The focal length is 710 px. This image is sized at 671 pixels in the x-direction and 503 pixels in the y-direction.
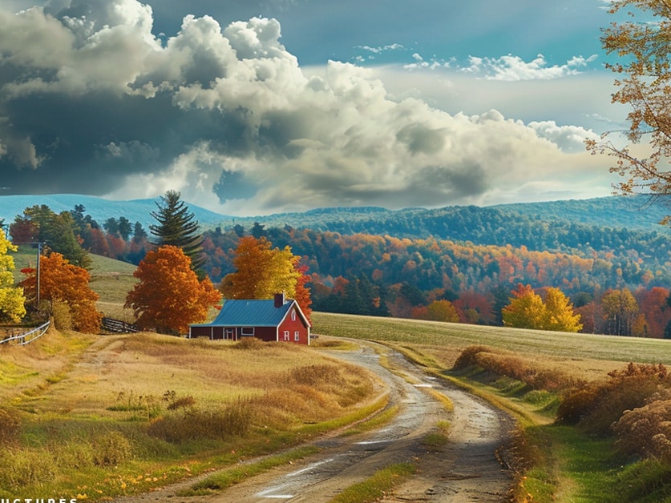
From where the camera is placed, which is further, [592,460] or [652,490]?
[592,460]

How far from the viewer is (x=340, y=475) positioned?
65.3 ft

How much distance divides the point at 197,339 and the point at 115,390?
38.5m

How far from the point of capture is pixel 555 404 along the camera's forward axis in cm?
4021

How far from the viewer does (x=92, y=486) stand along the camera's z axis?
17042mm

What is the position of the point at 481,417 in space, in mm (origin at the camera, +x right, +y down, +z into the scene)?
(7582, 8655, 37020)

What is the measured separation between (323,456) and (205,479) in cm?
587

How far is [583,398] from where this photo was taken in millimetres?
33245

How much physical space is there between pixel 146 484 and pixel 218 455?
4838mm

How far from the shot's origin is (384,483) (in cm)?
1869

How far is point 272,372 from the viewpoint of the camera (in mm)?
50925

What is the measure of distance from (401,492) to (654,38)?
1666 centimetres

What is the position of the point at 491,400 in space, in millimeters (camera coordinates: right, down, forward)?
(10025, 9549, 45701)

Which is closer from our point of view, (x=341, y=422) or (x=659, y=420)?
(x=659, y=420)

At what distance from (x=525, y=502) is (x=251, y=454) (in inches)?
409

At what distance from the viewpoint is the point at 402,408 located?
3991 cm

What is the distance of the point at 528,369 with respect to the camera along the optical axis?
5377 cm

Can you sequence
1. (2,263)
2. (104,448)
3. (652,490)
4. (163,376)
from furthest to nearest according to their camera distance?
(2,263), (163,376), (104,448), (652,490)

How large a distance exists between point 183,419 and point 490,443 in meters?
12.1

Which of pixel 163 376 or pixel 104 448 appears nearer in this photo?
pixel 104 448

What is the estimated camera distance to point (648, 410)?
72.9 ft

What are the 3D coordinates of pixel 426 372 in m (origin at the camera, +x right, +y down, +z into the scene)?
(8.63, 11.49, 67.26)

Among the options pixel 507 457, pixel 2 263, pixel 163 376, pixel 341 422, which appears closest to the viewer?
pixel 507 457
